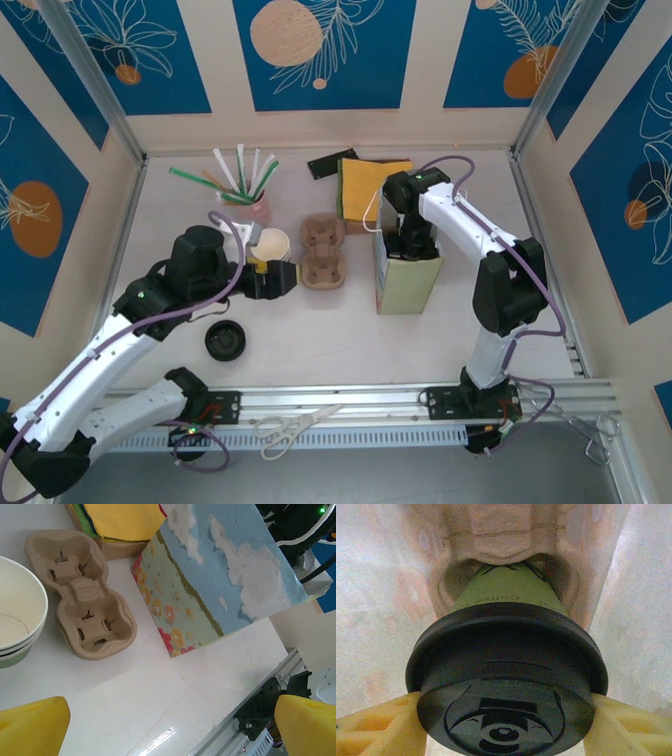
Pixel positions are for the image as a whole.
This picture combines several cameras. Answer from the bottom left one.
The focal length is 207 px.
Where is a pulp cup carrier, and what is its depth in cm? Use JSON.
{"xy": [84, 603], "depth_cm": 30.8}
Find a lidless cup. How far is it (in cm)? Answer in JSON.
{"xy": [16, 614], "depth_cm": 25.3}
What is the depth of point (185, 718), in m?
0.39
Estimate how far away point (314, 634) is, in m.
0.67
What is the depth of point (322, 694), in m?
0.37
